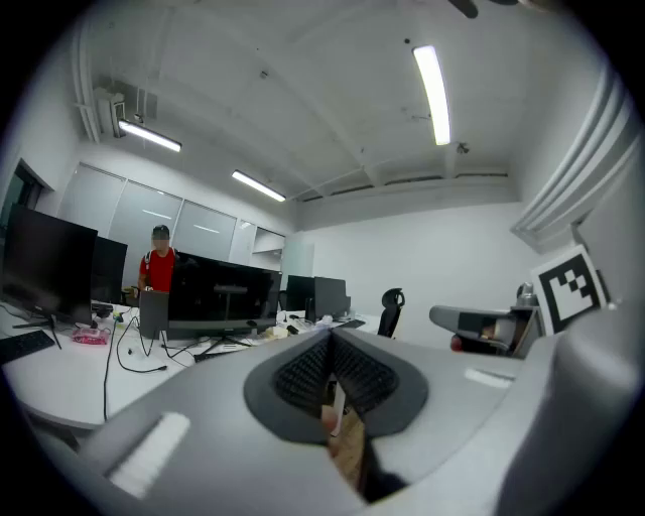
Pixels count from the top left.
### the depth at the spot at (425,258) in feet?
About 7.3 feet from the camera.

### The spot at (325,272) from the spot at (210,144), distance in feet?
Best guess: 12.4 feet.

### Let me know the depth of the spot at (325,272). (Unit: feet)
About 11.0 feet from the camera.

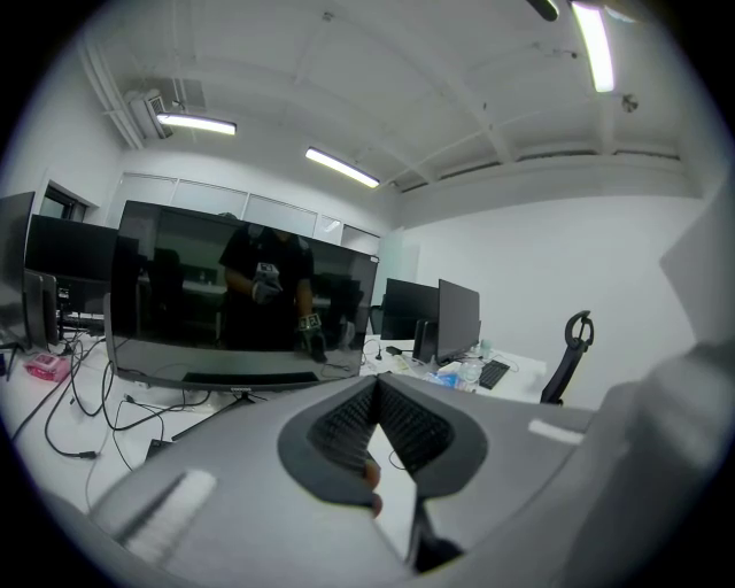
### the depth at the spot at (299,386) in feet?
About 1.2 feet from the camera.

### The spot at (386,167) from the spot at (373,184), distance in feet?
Best guess: 3.1 feet.

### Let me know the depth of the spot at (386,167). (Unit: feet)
About 9.5 feet from the camera.

